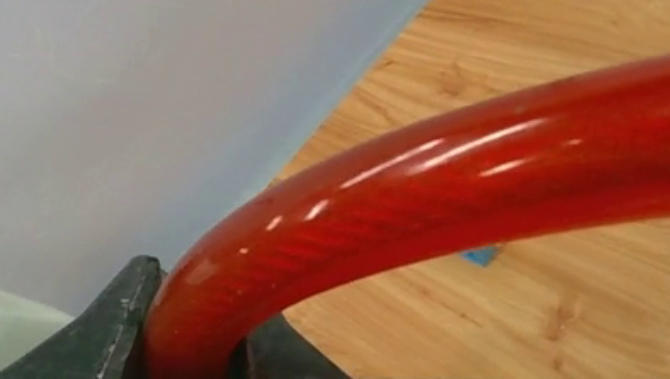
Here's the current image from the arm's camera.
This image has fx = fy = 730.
[INFO] measured distance the surface at (x=453, y=361) to the surface at (x=157, y=135): 35.7 centimetres
[INFO] distance camera to the surface at (x=283, y=206): 7.9 centimetres
[INFO] the surface at (x=624, y=233) z-depth: 53.8 centimetres
[INFO] the surface at (x=453, y=361) camera range: 53.7 centimetres
[INFO] the surface at (x=315, y=82) observed depth: 80.7 centimetres
